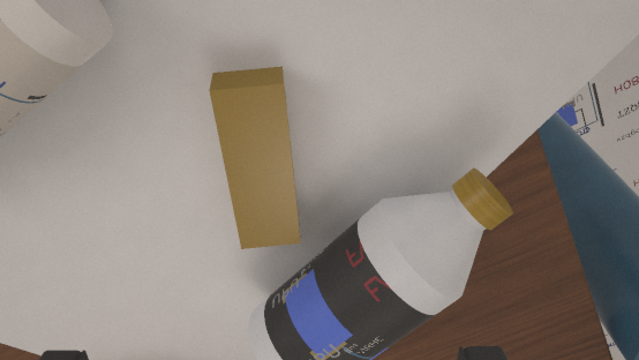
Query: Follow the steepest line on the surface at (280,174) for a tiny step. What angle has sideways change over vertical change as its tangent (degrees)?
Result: 90 deg
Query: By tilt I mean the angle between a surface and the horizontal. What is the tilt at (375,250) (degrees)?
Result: 63 deg
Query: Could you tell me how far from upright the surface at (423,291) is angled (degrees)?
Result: 82 deg
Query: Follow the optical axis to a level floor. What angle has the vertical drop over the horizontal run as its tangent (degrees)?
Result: 55 deg
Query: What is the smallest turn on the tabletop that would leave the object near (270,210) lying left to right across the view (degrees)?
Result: 87 deg
